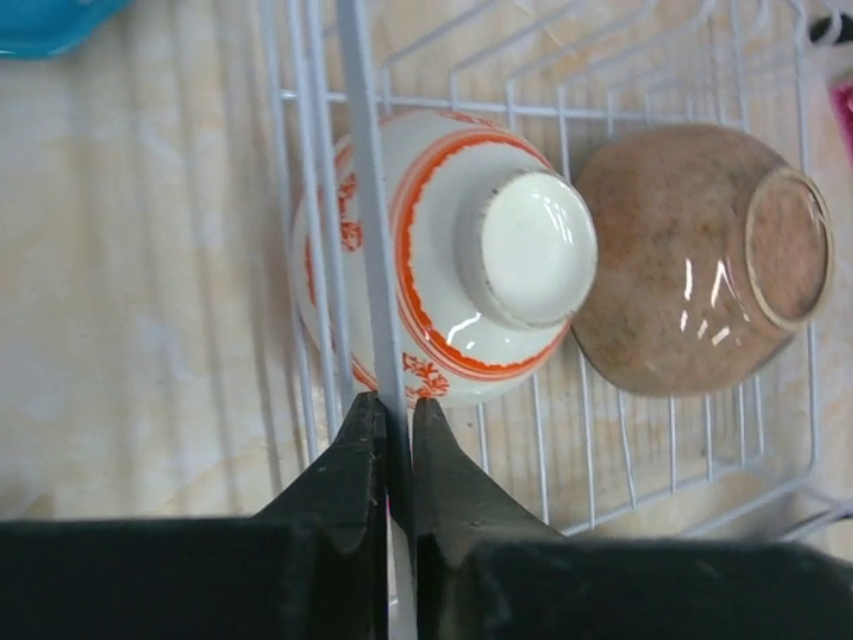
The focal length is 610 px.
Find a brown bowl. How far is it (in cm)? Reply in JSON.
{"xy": [712, 217], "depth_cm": 23.8}
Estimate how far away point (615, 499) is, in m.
0.328
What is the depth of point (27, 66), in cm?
19.2
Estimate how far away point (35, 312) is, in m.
0.194
